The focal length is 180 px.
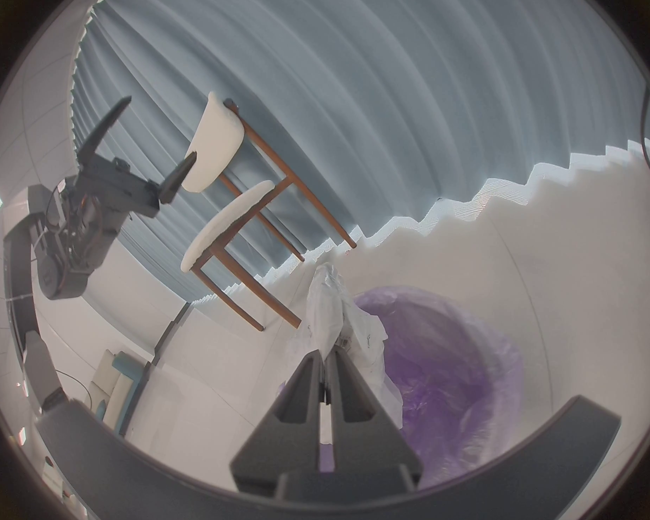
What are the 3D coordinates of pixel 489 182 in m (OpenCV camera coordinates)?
(0.569, -0.269, 0.460)

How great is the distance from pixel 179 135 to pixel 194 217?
1.613 feet

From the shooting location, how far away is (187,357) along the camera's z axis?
1215 mm

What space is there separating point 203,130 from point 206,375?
3.852 ft

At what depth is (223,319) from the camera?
1209 millimetres

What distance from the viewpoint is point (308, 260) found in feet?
3.225

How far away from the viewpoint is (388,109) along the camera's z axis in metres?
0.416

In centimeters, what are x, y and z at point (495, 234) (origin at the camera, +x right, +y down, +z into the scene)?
(46.0, -6.8, 37.3)

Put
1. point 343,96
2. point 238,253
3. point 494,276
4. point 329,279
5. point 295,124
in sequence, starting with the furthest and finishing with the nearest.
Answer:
point 238,253 > point 295,124 > point 343,96 > point 494,276 > point 329,279

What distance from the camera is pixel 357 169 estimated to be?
1.939 ft

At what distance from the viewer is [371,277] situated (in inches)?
23.29

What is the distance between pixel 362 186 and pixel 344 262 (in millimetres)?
311

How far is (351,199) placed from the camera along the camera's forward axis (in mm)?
625

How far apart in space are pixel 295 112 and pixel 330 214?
37.5 centimetres

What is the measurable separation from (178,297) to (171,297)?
0.432 feet

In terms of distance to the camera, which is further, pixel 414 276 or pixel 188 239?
pixel 188 239

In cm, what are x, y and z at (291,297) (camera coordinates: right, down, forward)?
(-15.4, 17.2, 82.8)

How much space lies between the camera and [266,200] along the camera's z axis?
1.977 feet

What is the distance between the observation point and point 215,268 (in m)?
1.318

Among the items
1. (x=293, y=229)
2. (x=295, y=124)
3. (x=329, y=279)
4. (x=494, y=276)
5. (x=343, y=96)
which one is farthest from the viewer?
(x=293, y=229)

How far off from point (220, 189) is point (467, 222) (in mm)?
1056

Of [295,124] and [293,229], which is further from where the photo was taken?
[293,229]

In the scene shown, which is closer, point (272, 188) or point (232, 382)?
point (272, 188)
